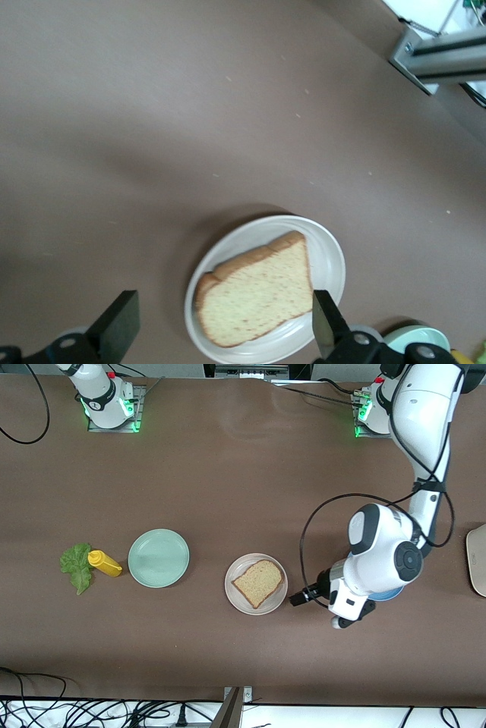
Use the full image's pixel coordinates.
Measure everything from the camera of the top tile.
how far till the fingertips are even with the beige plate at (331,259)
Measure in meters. approx. 0.206 m
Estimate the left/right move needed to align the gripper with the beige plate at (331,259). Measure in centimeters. right by 11.9 cm
